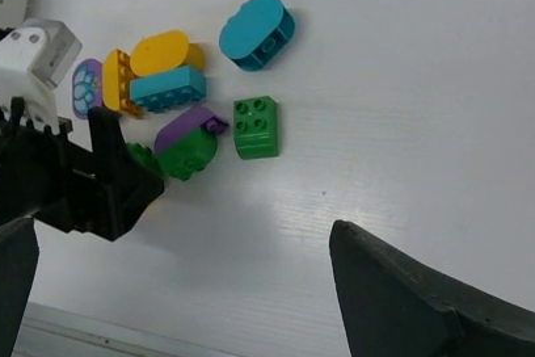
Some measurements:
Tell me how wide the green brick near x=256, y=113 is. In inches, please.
About 1.4 inches.

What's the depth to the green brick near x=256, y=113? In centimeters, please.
42.1 centimeters or so.

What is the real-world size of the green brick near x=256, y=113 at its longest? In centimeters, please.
Estimated 5.0 centimeters.

